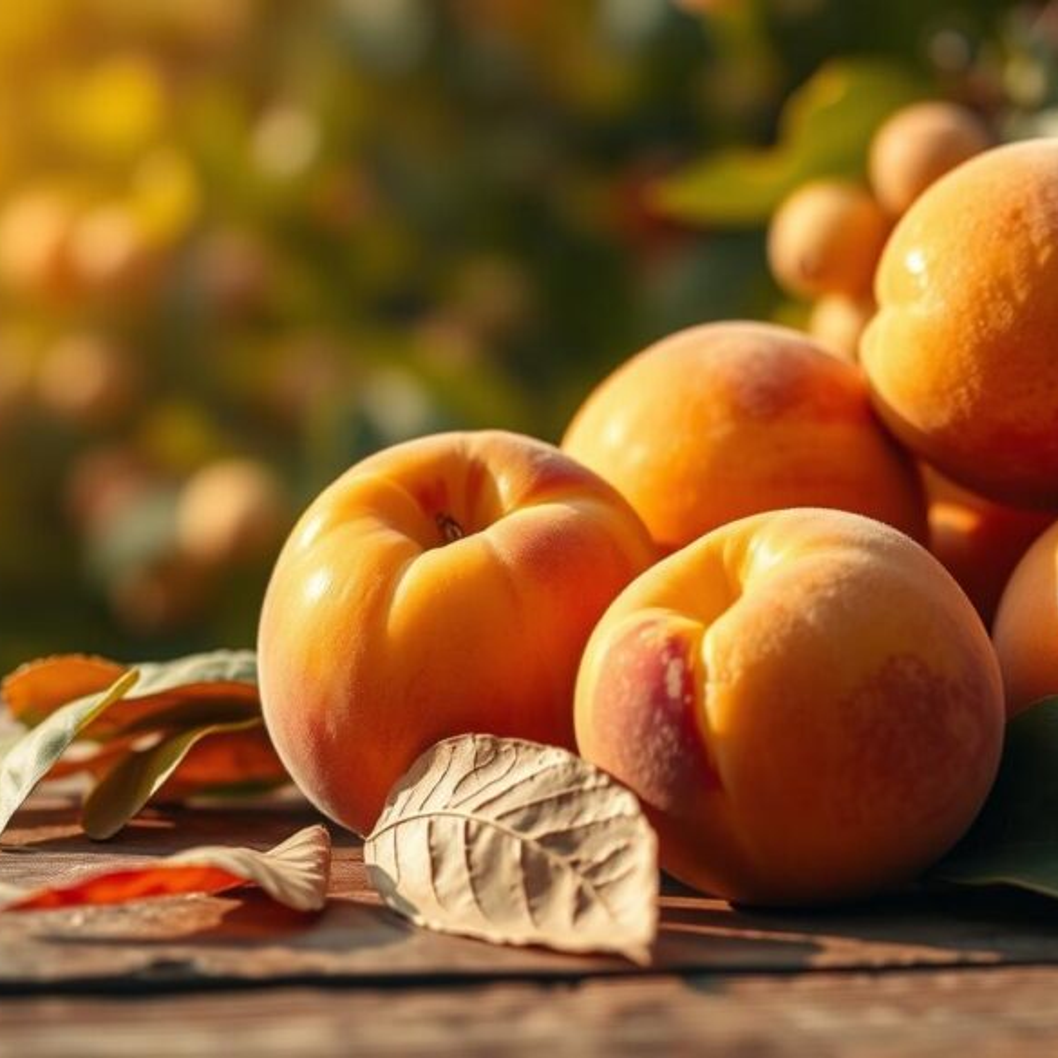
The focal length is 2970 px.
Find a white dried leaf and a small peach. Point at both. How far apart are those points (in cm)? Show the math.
White dried leaf: at (518, 850), depth ~ 45.8 cm
Small peach: at (794, 708), depth ~ 45.5 cm
Gap across the image ~ 4.8 cm
Depth gap = 45.8 - 45.5 = 0.3 cm
Distance = sqrt(gap across the image**2 + depth gap**2) = sqrt(4.8**2 + 0.3**2) = 4.8 cm
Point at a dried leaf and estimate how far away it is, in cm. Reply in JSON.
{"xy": [163, 881], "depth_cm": 46.1}
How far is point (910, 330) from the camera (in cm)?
53.7
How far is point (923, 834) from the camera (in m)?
0.468
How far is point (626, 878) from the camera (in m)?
0.440
